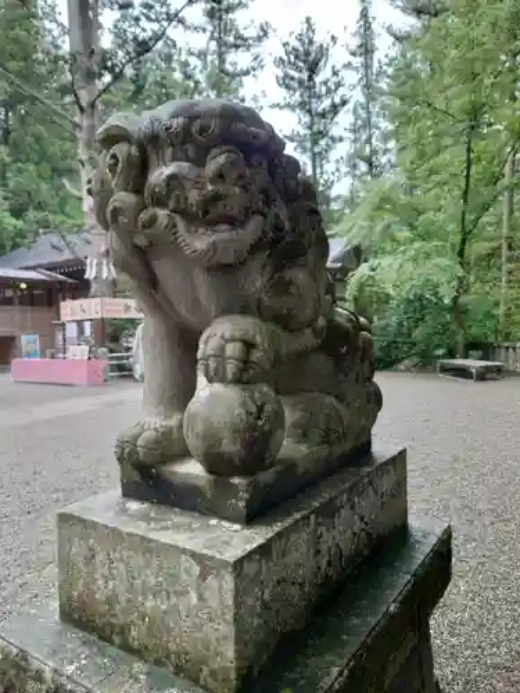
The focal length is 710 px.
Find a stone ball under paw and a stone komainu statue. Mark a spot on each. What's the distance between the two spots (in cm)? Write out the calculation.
Stone ball under paw: pixel (235, 428), depth ≈ 152.4 cm
Stone komainu statue: pixel (228, 294), depth ≈ 167.2 cm
Difference in the image plane ≈ 30.0 cm
Depth difference = 167.2 − 152.4 = 14.8 cm
Distance = √(difference in the image plane² + depth difference²) = √(30.0² + 14.8²) = 33.5 cm
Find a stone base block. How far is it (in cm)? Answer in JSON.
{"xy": [237, 488], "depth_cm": 154.1}
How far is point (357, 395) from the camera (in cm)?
204.6
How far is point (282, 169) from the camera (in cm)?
174.6
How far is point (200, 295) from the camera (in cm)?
168.9
